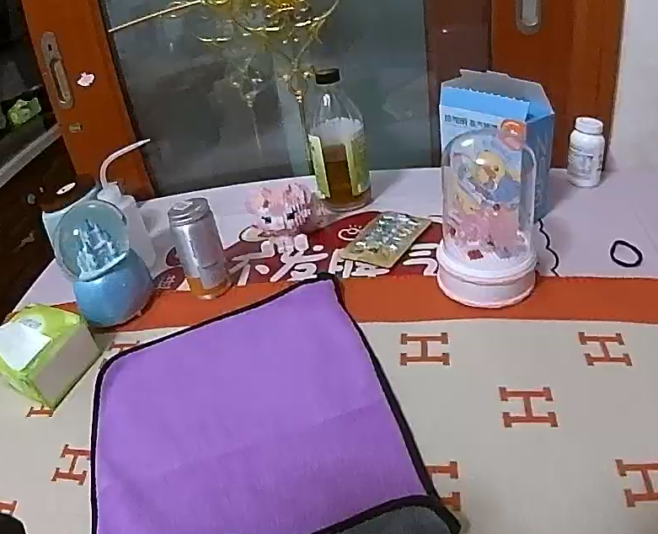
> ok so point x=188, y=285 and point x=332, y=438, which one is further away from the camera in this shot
point x=188, y=285
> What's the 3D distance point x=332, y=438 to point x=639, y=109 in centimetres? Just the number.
67.5
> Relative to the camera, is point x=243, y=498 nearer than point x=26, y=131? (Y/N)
Y.
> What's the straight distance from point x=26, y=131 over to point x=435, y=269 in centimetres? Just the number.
175.5
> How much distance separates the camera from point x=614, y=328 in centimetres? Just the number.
45.2
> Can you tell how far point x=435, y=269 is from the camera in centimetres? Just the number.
58.0
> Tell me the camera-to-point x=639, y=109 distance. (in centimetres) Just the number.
67.8
